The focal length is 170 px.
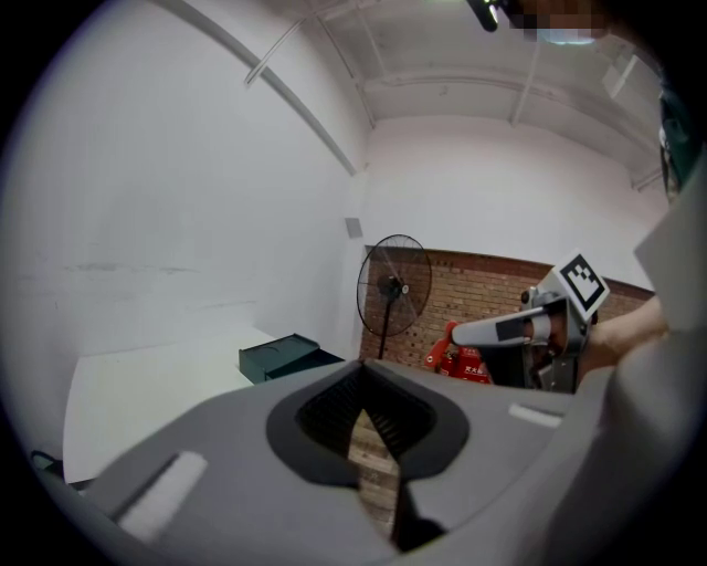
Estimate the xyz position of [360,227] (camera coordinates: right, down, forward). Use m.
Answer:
(0.056, -0.535, 1.593)

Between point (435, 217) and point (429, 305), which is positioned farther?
point (429, 305)

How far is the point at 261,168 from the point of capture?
2.322 ft

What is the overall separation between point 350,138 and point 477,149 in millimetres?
1330

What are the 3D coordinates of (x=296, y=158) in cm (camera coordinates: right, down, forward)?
(-37.8, -79.7, 90.4)

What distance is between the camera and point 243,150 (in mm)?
593

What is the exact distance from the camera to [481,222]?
123.9 cm

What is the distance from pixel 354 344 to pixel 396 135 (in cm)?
248.2

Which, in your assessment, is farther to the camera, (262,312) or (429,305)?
(429,305)

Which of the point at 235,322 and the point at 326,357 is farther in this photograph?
the point at 235,322

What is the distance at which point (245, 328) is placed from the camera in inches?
30.04

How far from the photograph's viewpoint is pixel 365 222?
1.652 metres

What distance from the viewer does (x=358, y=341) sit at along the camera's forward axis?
1.828 m

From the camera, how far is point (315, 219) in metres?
1.186

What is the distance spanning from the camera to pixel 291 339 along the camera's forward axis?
608 millimetres

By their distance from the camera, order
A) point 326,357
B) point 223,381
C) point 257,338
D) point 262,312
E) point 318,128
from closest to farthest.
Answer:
point 223,381
point 326,357
point 257,338
point 262,312
point 318,128

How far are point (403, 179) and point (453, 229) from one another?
0.719 metres

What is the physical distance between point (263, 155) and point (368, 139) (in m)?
1.610

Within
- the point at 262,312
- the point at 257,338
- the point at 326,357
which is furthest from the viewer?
the point at 262,312

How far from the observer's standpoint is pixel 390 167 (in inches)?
62.16

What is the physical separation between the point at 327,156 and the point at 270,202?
746 millimetres

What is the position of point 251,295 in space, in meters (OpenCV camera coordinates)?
(-0.542, 0.075, 0.789)

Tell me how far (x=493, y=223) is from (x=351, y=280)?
1.451 meters
